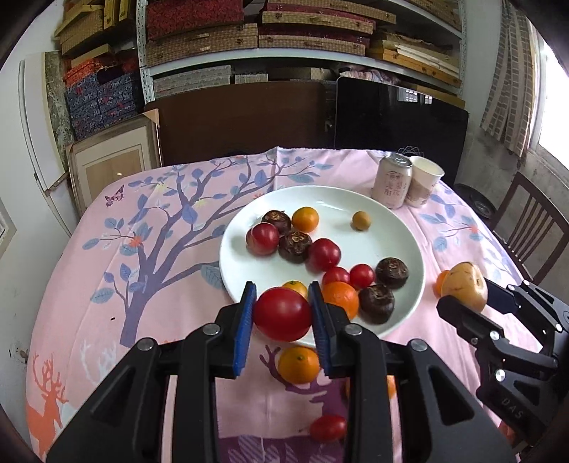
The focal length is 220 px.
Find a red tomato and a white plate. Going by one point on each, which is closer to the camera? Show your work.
Red tomato: pixel (283, 313), depth ≈ 10.4 cm
White plate: pixel (391, 235), depth ≈ 29.4 cm
Comparison: 10.4 < 29.4
Closer to the camera: red tomato
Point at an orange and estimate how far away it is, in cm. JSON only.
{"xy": [299, 365], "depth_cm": 15.7}
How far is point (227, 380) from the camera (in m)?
0.173
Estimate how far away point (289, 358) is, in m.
0.163
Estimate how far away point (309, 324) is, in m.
0.107
